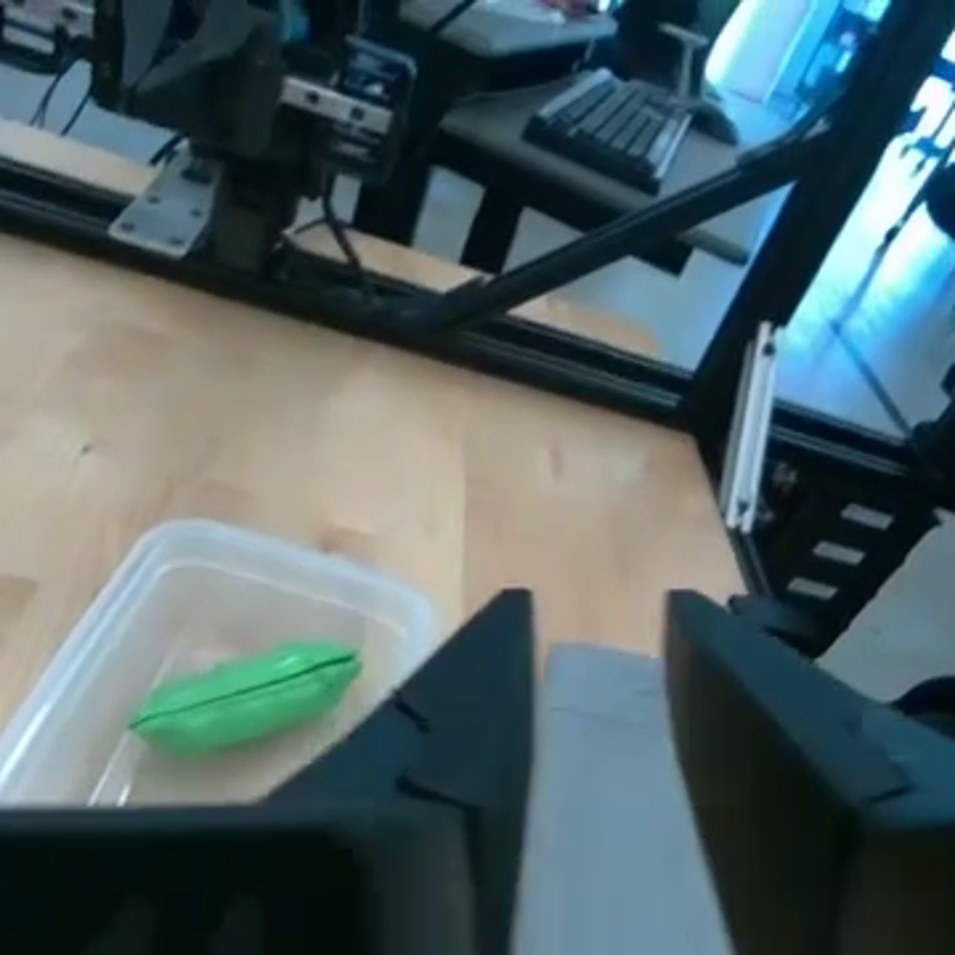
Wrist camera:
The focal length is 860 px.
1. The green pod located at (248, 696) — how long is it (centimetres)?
The longest side of the green pod located at (248, 696) is approximately 8.6 centimetres.
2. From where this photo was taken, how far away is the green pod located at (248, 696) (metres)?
Measured from the camera, the green pod located at (248, 696) is 0.322 metres away.
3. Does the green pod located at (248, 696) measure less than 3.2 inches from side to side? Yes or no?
yes
